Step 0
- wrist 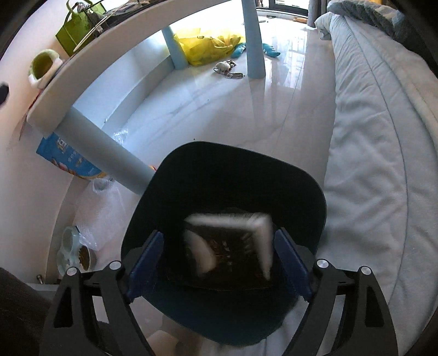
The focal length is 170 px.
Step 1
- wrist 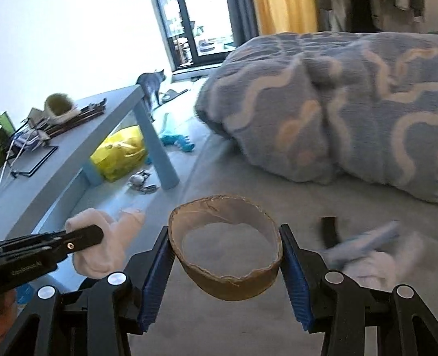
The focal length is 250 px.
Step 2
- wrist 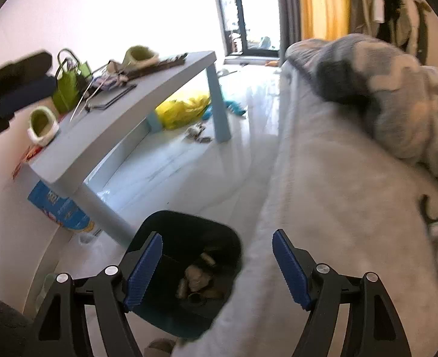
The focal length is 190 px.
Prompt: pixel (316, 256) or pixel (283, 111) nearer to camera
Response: pixel (316, 256)

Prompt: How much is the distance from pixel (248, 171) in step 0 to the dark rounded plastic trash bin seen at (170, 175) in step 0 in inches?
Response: approx. 4.4 inches

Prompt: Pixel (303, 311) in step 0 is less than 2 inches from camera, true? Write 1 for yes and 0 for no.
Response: 0

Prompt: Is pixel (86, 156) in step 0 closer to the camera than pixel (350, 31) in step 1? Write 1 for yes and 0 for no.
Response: 1

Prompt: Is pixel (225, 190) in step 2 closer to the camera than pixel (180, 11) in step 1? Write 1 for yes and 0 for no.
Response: 1

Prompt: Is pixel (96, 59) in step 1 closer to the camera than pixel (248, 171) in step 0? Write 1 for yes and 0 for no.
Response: 0

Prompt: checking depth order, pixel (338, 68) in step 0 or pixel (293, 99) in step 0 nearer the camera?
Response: pixel (338, 68) in step 0

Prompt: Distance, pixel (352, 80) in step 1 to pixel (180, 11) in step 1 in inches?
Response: approx. 86.1 inches

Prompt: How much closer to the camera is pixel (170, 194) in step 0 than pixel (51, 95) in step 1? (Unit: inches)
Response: 16.2 inches

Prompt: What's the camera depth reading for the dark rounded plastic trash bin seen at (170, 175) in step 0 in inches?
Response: approx. 9.2 inches

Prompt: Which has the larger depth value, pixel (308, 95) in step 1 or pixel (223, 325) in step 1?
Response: pixel (308, 95) in step 1

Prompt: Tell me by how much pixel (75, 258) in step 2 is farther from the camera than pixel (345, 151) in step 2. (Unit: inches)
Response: approx. 15.7 inches

